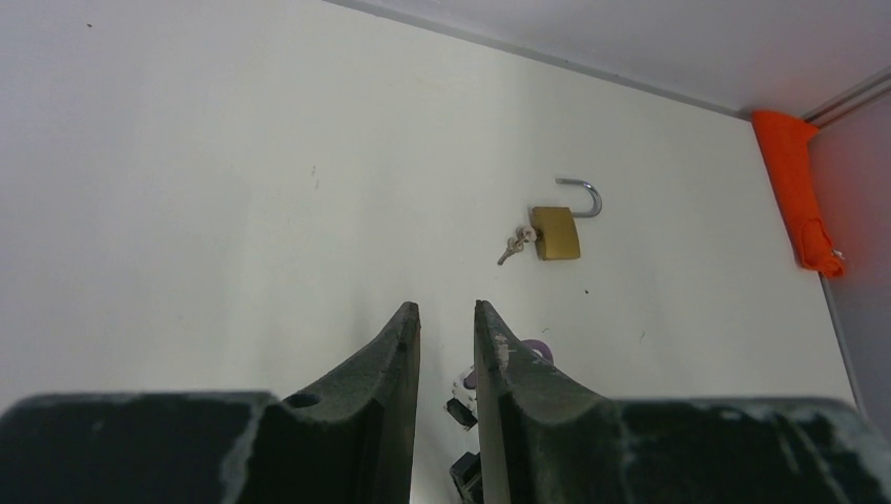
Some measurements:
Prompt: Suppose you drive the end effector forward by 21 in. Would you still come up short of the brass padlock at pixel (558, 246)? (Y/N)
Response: N

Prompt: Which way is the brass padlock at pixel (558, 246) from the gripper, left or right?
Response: Right

